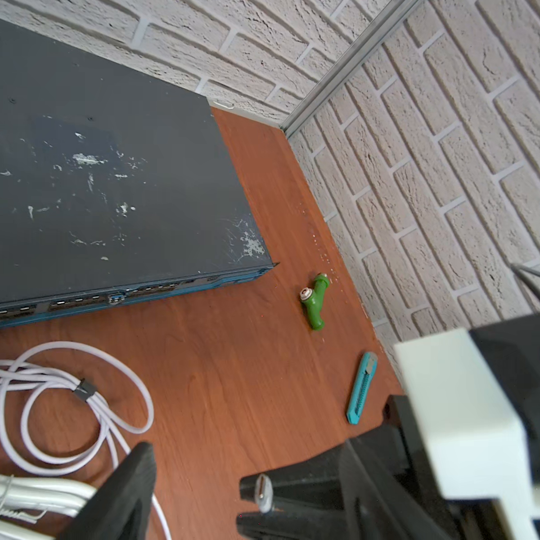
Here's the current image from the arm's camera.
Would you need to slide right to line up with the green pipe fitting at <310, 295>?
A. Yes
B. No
A
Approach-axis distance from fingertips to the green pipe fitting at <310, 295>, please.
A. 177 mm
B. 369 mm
B
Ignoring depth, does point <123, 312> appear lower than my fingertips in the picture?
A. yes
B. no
B
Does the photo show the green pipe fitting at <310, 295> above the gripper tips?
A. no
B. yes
B
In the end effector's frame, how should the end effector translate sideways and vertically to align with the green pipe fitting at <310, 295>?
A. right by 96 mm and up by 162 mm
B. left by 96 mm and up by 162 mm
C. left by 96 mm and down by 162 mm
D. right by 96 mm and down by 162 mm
D
